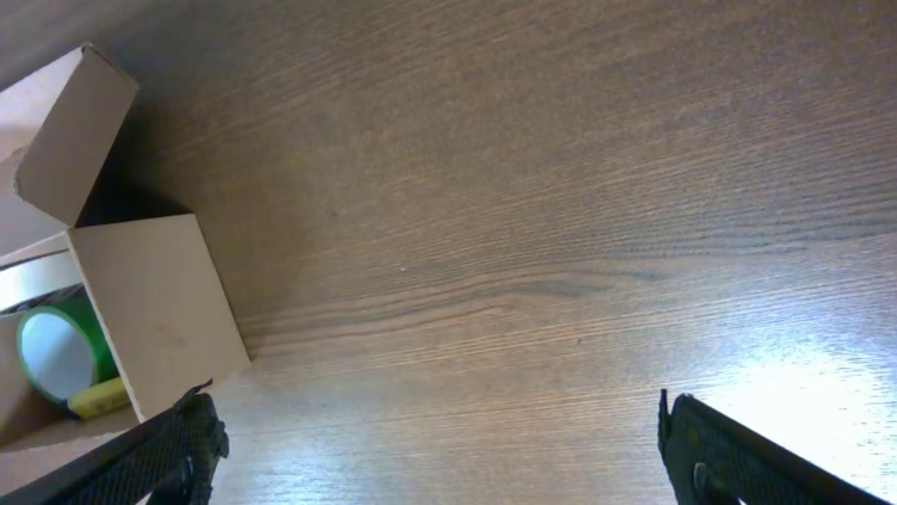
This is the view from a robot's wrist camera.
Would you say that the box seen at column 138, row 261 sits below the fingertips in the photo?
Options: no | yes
no
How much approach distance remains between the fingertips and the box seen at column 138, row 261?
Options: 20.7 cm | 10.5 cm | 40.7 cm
20.7 cm
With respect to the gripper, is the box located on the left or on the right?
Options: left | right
left
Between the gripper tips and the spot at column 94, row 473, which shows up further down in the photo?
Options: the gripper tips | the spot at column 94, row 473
the spot at column 94, row 473
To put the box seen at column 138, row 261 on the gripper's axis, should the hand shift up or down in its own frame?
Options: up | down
down
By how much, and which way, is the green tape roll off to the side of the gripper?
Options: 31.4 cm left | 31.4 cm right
31.4 cm left
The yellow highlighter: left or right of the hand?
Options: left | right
left
